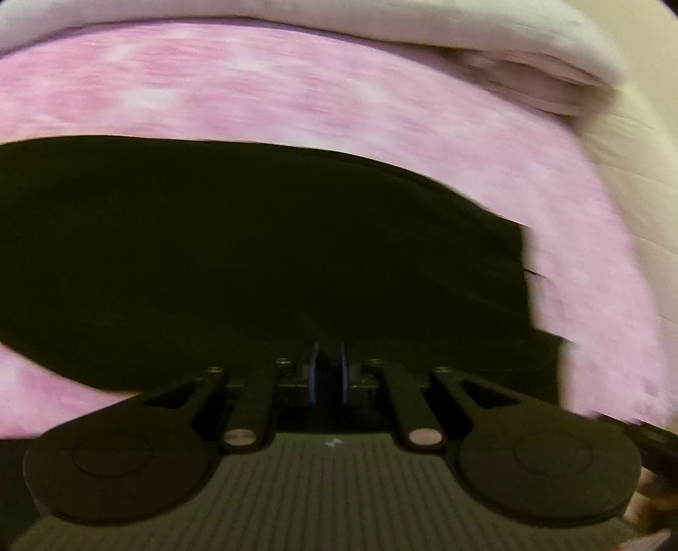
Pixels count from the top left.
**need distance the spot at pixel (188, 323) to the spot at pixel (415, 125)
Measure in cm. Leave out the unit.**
36.1

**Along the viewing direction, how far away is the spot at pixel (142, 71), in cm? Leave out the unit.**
28.1

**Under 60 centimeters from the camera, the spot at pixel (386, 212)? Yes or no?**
yes

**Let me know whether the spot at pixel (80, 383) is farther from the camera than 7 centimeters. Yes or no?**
yes

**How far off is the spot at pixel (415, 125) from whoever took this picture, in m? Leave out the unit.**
0.382

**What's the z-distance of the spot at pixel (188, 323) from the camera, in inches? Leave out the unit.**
7.8

